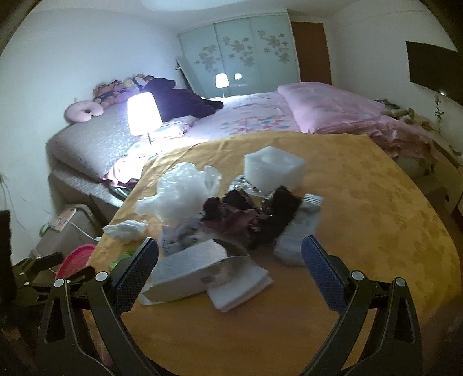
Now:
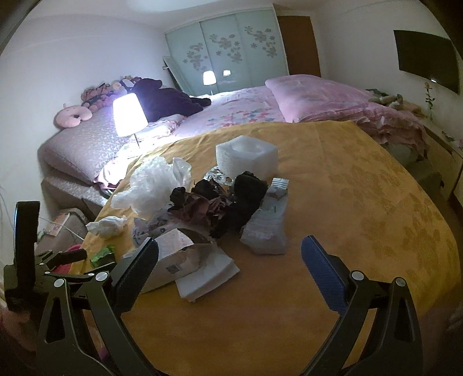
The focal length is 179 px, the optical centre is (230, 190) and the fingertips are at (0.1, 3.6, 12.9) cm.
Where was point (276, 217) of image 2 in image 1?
[307, 231]
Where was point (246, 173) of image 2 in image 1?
[282, 188]
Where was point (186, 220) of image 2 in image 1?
[220, 231]
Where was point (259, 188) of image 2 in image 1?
[293, 203]
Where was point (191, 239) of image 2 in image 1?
[227, 250]
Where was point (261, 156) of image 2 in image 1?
[291, 169]
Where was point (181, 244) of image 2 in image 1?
[219, 255]
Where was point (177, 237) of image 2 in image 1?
[213, 248]
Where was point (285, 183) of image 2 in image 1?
[318, 200]
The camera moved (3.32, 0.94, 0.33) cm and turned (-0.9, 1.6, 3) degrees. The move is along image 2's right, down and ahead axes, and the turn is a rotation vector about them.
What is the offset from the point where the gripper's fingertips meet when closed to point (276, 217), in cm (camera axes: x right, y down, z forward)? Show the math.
Match in image 1: (307, 231)
Lens distortion: too large to triangulate
Depth by eye: about 16.5 cm
Right of the camera: about 4.4 cm
Down from the camera: about 2.6 cm
Offset = (right, down, depth) - fingertips = (4.4, 2.6, 16.5) - (0.1, 3.6, 12.9) = (4.3, -1.0, 3.6) cm
Between the fingers? no
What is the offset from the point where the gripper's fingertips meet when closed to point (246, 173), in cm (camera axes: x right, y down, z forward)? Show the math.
Match in image 1: (282, 188)
Lens distortion: small
Corrected for the turn = (282, 188) rotated by (0.9, -1.6, -3) degrees = (276, 183)
Disparity in x = 276 - 246 = 30 px
Pixels from centre = 276 - 230 = 46 px
Depth = (focal length * move right - pixels from centre * move ahead) / disparity = (179 * 3.32 - 46 * 0.33) / 30 = (594.28 - 15.18) / 30 = 579.1 / 30 = 19.3 cm
Right of the camera = (x - centre x) * depth / focal length = (246 - 230) * 19.3 / 179 = 1.7 cm
Down from the camera = (y - centre y) * depth / focal length = (173 - 190) * 19.3 / 179 = -1.8 cm
Offset = (right, down, depth) - fingertips = (1.7, -1.8, 19.3) - (0.1, 3.6, 12.9) = (1.6, -5.4, 6.4) cm
Between the fingers? no
